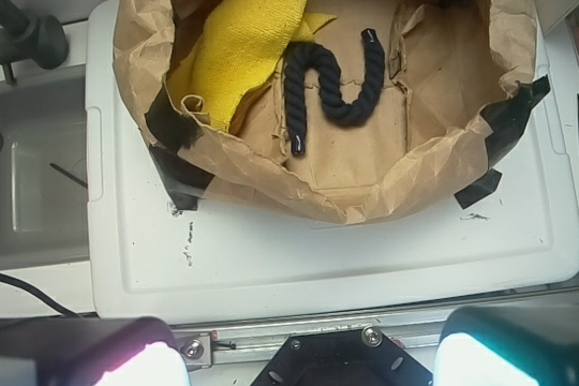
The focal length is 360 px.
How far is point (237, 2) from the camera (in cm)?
26.6
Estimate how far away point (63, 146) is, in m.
0.314
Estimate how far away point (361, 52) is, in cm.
30.5
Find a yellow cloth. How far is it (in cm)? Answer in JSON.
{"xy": [250, 30], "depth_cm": 27.4}
